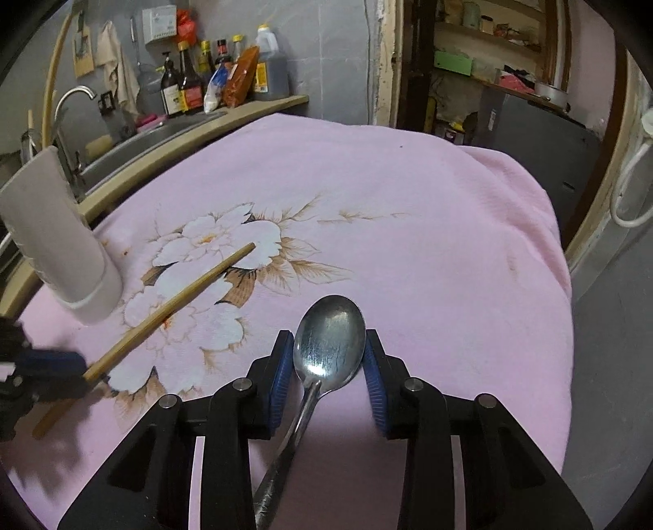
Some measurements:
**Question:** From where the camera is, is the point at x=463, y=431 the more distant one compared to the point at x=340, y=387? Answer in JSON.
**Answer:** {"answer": false}

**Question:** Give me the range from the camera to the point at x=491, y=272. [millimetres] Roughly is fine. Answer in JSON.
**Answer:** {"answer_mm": 147}

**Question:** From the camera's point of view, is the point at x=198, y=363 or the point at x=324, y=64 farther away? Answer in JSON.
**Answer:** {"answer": "point at x=324, y=64"}

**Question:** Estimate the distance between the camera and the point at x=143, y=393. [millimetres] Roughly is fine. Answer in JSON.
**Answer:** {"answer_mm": 103}

